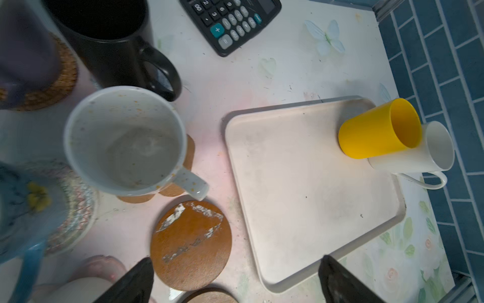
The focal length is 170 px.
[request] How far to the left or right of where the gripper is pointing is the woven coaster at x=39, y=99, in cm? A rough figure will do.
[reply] For the woven coaster at x=39, y=99: 23 cm to the left.
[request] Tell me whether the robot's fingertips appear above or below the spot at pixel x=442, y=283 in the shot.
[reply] The robot's fingertips appear above the spot at pixel x=442, y=283 in the shot.
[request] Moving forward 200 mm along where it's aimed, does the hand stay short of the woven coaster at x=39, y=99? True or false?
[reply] False.
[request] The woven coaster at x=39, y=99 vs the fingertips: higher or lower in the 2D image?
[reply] The woven coaster at x=39, y=99 is higher in the 2D image.
